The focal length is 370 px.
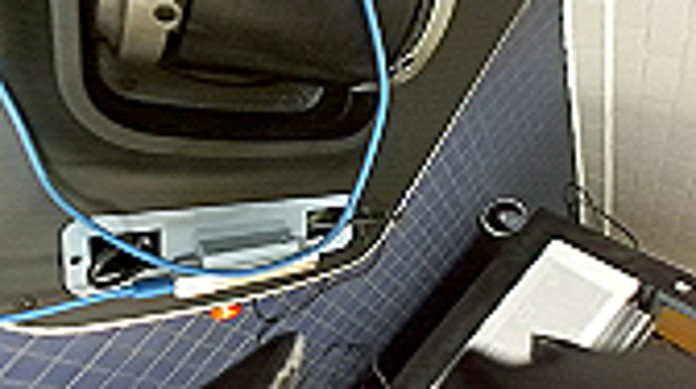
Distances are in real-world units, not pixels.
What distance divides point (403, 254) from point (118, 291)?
2.833 feet

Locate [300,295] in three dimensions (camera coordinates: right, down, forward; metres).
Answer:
(-0.097, 0.207, 0.843)

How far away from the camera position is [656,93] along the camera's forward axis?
3.397ft

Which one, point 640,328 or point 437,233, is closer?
point 640,328

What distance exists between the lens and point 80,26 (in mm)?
172

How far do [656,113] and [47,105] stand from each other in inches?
55.77

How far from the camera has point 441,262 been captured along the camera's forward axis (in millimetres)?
1168

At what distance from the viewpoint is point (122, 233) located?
0.23 m

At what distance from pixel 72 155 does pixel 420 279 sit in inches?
40.94

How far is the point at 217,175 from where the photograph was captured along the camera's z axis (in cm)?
25.4

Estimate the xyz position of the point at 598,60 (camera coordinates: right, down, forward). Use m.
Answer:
(0.744, -0.423, 1.074)

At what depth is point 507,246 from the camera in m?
1.05

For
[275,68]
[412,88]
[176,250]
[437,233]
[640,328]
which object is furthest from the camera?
[437,233]

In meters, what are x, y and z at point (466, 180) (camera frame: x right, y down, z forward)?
(0.354, -0.072, 1.070)

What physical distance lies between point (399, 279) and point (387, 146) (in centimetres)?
77.6

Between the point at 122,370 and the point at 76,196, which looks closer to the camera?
the point at 76,196

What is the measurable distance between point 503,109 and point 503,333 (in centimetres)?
60.6

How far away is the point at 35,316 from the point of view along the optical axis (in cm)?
19.8

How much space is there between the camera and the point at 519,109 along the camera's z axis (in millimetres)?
1094

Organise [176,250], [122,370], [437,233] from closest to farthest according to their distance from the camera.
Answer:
[176,250] → [122,370] → [437,233]

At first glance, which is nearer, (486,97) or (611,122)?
(486,97)

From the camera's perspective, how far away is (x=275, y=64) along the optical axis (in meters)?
0.19

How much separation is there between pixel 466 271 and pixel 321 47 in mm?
1220
